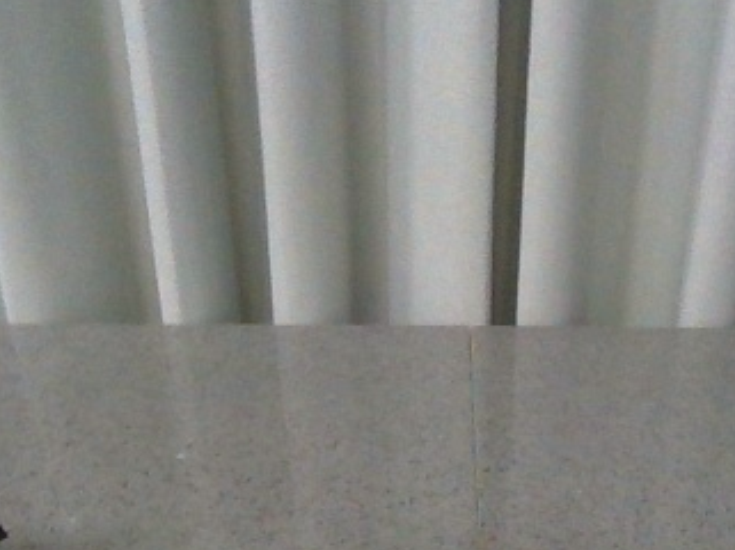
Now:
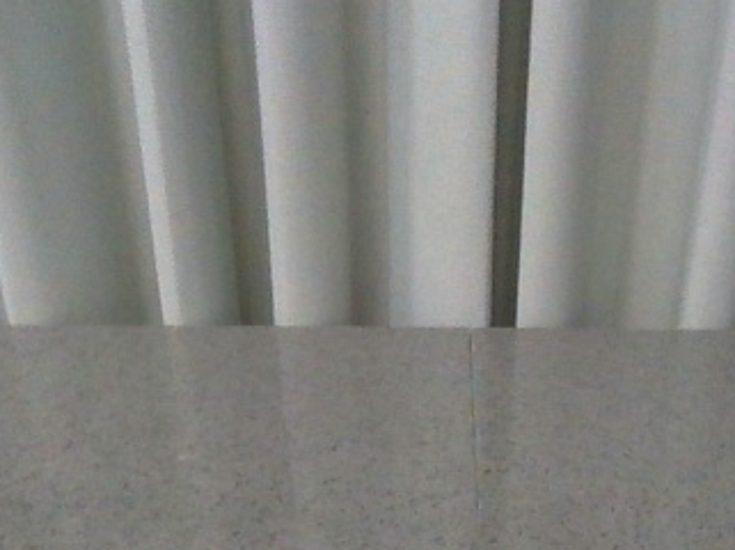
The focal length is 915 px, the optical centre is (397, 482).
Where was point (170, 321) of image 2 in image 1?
[169, 320]
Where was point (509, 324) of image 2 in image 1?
[509, 322]
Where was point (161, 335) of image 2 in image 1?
[160, 334]
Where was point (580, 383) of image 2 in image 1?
[580, 382]
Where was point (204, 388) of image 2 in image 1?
[203, 387]
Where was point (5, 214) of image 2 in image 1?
[4, 212]
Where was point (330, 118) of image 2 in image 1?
[329, 116]
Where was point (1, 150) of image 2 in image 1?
out of view
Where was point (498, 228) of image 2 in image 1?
[497, 226]
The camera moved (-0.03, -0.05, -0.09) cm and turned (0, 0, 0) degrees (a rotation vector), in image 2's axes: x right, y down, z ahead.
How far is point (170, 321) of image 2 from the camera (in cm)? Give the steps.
Match in image 1: (169, 320)
Lens distortion: small
Without the rotation = (169, 320) rotated by (0, 0, 0) degrees = (169, 320)
Shift in x = 169 − 170 = -1 px, too small to triangulate
Depth ≈ 67.4 cm
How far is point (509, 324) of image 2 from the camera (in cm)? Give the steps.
Match in image 1: (509, 322)
Lens distortion: small
Without the rotation = (509, 322) rotated by (0, 0, 0) degrees = (509, 322)
Shift in y = 322 − 324 = -2 px, too small to triangulate
Depth ≈ 68.7 cm
